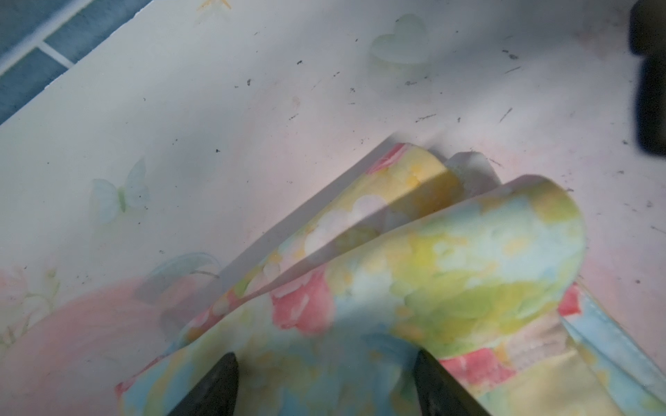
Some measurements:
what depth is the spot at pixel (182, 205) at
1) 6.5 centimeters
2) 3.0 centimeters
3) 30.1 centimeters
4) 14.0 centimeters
4) 14.0 centimeters
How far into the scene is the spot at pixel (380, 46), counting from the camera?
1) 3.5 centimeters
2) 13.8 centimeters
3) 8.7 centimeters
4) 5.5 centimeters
2) 13.8 centimeters
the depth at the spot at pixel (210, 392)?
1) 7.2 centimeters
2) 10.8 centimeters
1) 7.2 centimeters
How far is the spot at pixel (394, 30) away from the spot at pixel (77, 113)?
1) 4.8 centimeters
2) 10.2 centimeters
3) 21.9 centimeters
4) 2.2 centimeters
3) 21.9 centimeters
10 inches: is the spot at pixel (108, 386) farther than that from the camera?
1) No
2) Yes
1) No
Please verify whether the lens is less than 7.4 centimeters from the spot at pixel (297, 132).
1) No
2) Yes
1) No
